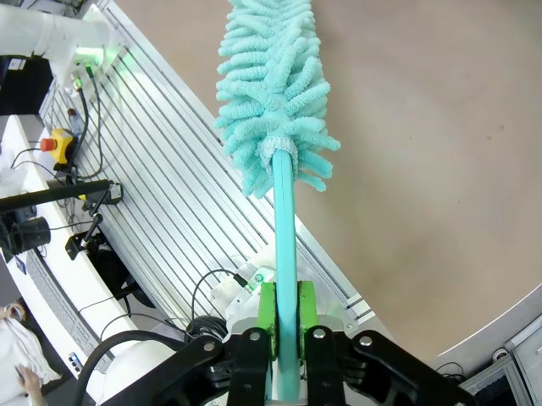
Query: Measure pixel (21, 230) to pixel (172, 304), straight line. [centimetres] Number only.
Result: 46.9
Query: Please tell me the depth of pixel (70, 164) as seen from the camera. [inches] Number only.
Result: 28.6
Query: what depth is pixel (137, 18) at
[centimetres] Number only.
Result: 43.2
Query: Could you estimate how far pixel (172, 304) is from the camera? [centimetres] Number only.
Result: 71.0
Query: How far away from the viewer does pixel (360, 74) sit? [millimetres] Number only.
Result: 343
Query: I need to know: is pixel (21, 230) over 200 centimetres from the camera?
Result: No
